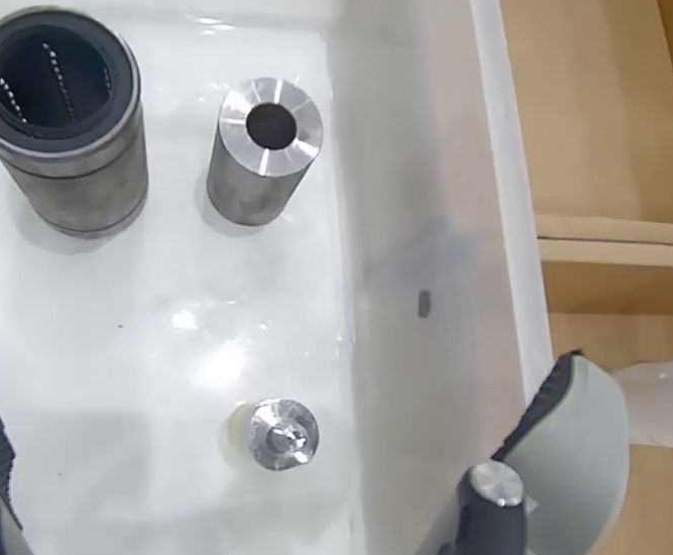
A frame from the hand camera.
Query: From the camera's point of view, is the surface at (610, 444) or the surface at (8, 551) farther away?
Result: surface at (610, 444)
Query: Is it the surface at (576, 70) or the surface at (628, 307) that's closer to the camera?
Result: surface at (628, 307)
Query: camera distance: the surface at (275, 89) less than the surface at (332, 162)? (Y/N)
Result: Y
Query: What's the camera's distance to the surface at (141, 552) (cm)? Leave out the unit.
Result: 17.2
